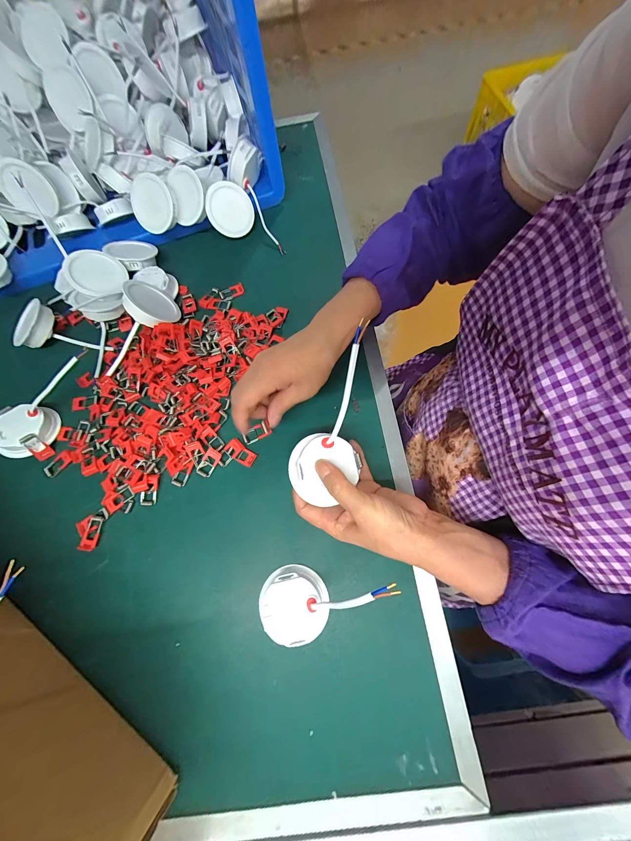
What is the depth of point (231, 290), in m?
0.427
